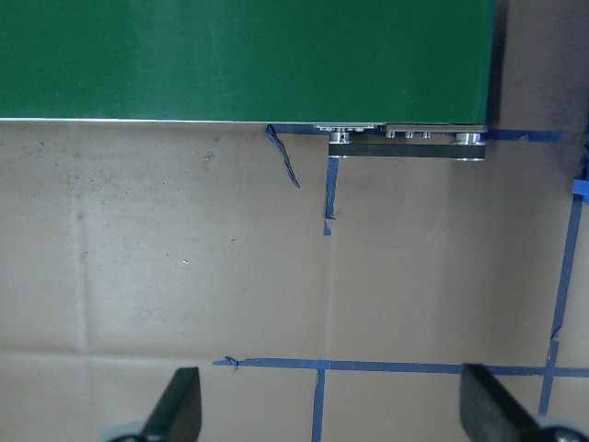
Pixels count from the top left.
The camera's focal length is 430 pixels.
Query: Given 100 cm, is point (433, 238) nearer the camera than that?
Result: Yes.
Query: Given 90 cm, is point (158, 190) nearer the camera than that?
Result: Yes.
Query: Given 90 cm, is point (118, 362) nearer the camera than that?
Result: Yes.
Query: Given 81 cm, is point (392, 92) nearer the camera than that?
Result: Yes.
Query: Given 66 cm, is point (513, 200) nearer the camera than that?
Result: Yes.
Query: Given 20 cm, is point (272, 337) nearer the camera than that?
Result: No.
